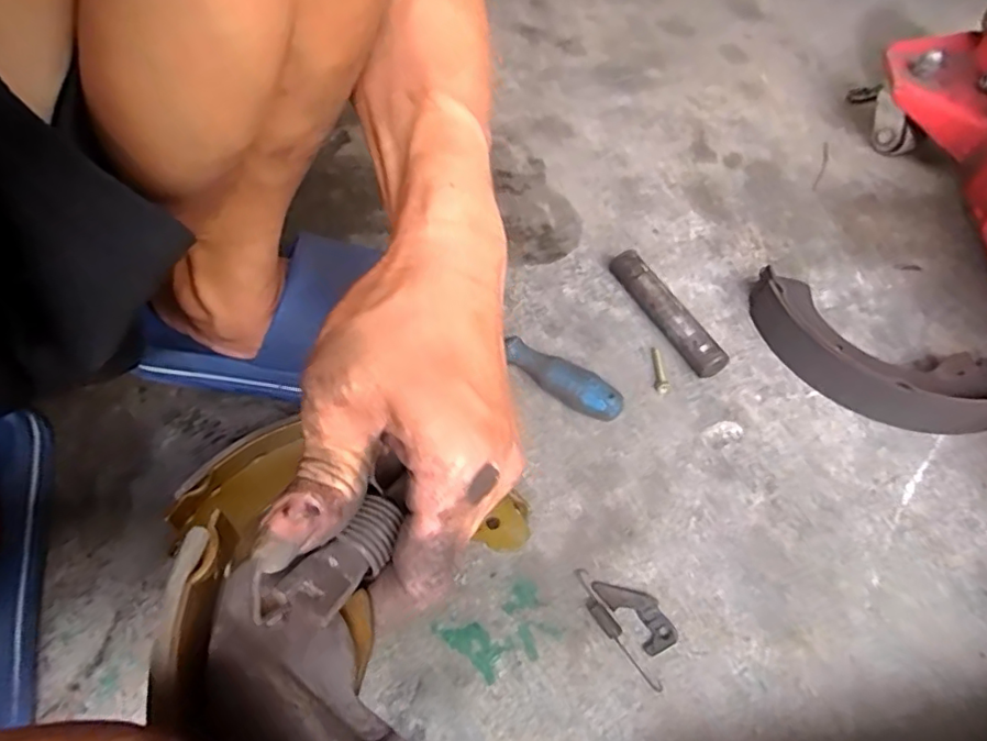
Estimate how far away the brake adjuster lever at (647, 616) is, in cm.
37.5
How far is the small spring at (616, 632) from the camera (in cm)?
36.2
